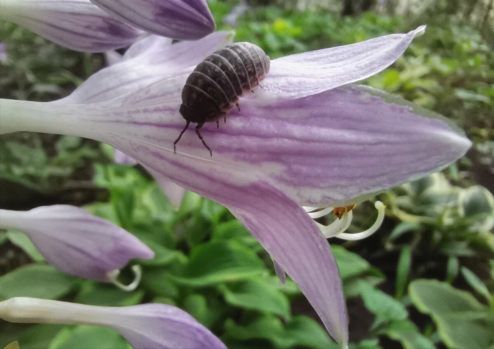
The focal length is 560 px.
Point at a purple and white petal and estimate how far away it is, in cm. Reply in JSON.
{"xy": [330, 67], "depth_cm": 5.7}
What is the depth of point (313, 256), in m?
0.055
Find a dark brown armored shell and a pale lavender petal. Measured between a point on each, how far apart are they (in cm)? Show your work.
Dark brown armored shell: pixel (222, 84), depth ~ 5.5 cm
Pale lavender petal: pixel (288, 142), depth ~ 5.7 cm
Offset in the image plane ~ 0.9 cm
Depth offset = 5.7 - 5.5 = 0.2 cm
Distance = sqrt(offset in the image plane**2 + depth offset**2) = sqrt(0.9**2 + 0.2**2) = 0.9 cm
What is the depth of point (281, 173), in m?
0.057
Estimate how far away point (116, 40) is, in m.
0.066
